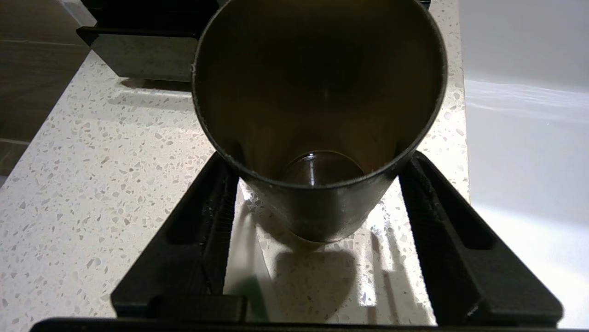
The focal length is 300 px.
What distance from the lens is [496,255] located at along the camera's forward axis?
62mm

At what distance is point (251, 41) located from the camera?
87 mm

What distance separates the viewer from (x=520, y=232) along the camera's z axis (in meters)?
0.275

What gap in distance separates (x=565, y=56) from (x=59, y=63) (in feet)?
1.706

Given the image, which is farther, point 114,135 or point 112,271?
point 114,135

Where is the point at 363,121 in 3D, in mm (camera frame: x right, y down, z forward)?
(25, -18, 112)

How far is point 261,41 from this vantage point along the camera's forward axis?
0.291ft

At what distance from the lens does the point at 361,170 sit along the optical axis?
135 millimetres

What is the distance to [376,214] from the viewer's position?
0.569 feet

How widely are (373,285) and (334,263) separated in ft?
0.074

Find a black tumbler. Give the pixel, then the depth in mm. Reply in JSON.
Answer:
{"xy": [318, 91], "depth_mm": 111}

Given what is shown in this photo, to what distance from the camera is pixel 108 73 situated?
25.1 cm

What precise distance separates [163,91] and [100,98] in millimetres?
54

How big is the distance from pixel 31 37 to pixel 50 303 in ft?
0.807

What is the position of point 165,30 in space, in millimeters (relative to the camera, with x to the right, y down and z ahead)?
(-78, -84, 181)

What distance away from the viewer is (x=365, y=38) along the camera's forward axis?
0.086 metres

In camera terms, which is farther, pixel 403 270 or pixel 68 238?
pixel 68 238

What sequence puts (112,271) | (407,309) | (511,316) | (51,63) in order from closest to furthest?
(511,316) → (407,309) → (112,271) → (51,63)
